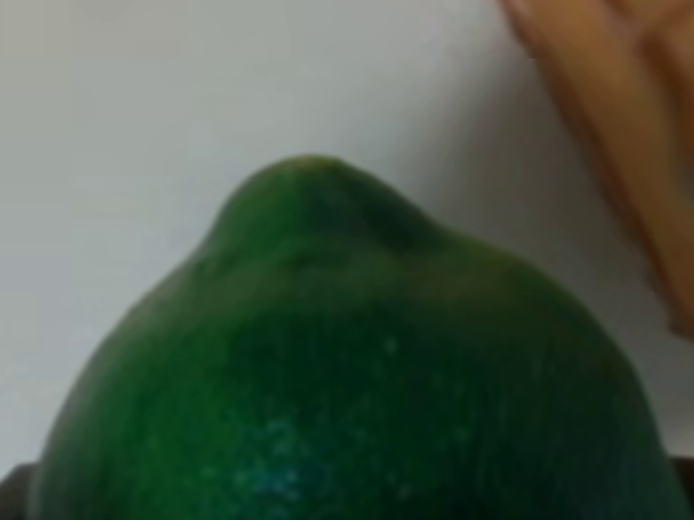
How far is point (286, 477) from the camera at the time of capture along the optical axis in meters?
0.07

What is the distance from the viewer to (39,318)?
0.18 m

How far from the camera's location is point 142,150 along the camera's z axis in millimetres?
178

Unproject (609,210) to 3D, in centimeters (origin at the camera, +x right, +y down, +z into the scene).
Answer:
(4.1, -0.8, 17.6)

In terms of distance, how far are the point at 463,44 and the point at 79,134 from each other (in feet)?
0.21

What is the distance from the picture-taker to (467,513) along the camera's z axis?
74 mm

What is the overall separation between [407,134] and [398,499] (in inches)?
4.25

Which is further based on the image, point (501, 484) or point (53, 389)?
point (53, 389)

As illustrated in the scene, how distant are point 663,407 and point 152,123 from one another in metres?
0.09

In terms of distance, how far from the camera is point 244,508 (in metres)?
0.07

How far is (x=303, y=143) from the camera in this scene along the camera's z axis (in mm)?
176

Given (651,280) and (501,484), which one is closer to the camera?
(501,484)

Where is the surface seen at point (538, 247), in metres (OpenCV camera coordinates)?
(0.030, -0.002, 0.176)

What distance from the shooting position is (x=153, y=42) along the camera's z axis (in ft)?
0.58

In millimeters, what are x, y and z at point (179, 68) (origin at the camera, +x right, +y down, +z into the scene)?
(-27, -31, 177)

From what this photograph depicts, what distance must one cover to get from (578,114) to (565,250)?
22mm

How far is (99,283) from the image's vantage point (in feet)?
0.59

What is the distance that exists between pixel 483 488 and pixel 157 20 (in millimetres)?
120

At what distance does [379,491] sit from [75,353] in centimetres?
11.8

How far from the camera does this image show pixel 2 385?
0.601 feet
